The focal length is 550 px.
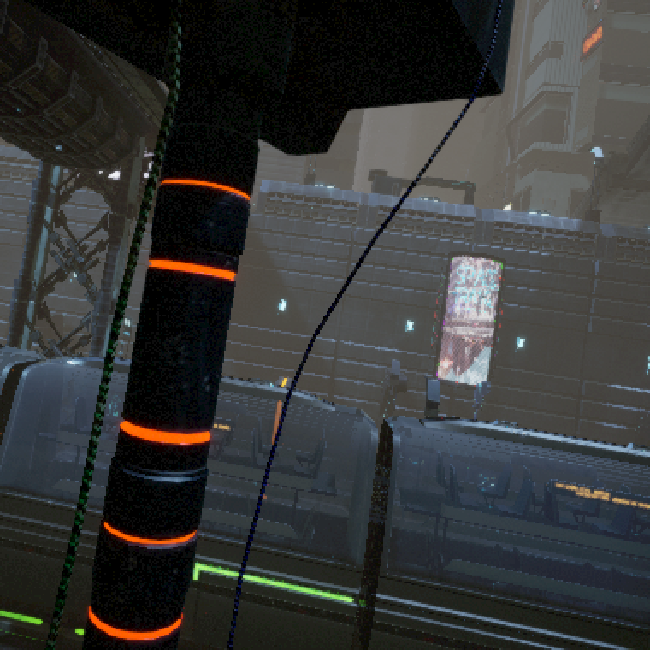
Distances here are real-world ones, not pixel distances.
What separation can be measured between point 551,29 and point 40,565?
180 feet

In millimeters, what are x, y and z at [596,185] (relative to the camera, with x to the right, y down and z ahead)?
(15737, -8478, 34063)

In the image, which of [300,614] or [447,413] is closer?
[300,614]

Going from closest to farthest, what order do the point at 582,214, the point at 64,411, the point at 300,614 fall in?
1. the point at 300,614
2. the point at 64,411
3. the point at 582,214

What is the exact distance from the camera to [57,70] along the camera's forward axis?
31.9 feet

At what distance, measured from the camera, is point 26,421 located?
12154mm

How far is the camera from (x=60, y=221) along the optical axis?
1633 cm

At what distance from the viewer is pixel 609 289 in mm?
29278

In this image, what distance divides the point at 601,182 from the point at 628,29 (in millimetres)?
21514

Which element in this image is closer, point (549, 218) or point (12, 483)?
point (12, 483)

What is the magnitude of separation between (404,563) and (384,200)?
1989 centimetres

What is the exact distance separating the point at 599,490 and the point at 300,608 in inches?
248

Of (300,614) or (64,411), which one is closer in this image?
(300,614)

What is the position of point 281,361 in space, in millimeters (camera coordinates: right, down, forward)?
(-2449, 1778, 28932)

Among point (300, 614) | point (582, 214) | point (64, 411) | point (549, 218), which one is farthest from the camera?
point (582, 214)

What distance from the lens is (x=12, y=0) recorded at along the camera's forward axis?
794cm

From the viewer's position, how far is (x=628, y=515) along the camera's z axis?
12.3 m

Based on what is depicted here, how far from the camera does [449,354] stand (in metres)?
29.4

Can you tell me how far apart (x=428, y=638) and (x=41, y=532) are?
8.11m

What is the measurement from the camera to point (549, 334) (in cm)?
2945

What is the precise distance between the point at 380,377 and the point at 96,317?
16.9 metres

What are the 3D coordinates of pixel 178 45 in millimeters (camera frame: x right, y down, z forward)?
(-216, -413, 745)

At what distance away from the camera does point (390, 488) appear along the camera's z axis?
1180 centimetres
